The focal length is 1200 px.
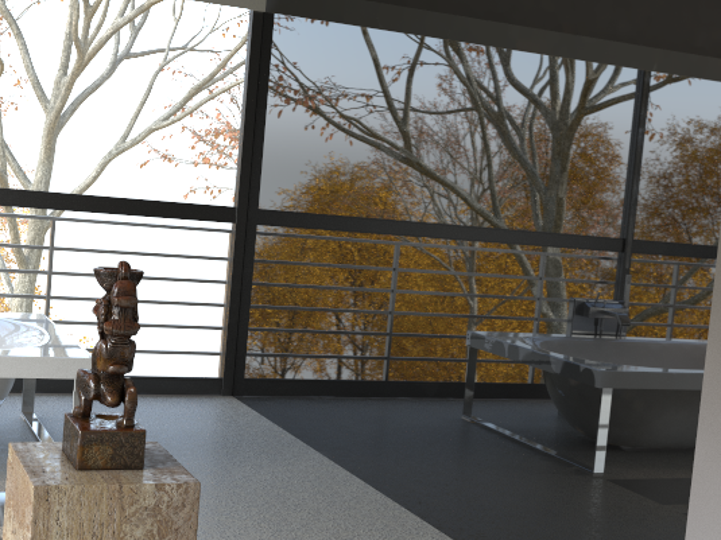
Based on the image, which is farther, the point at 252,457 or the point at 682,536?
the point at 252,457

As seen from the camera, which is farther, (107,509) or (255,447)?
(255,447)

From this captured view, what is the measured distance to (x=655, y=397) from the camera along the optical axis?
3.32 metres

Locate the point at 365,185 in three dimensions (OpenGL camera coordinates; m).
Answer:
(0.02, 0.37, -5.27)

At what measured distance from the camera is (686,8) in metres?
3.30

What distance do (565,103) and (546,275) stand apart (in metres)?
0.56

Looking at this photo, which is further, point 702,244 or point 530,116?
point 530,116

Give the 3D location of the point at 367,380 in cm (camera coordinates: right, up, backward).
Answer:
(3, -48, -513)

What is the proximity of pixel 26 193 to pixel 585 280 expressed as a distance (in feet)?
11.9

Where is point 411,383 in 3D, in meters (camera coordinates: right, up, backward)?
(0.20, -0.45, -4.74)

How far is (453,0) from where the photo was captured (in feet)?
15.1

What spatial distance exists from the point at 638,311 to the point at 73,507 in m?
1.91

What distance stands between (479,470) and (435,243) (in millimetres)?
920

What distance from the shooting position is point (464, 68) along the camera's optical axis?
176 inches

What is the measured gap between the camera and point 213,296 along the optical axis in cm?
863

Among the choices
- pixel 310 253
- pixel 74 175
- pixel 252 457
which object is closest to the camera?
pixel 252 457

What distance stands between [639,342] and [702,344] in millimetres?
276

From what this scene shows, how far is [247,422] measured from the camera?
616cm

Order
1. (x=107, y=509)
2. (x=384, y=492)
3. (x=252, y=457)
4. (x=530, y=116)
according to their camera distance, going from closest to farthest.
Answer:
(x=107, y=509) < (x=530, y=116) < (x=384, y=492) < (x=252, y=457)

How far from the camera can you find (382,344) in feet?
16.5

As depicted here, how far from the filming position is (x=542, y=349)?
3872 mm

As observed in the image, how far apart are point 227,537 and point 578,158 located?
69.5 inches

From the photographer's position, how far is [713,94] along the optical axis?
10.4ft
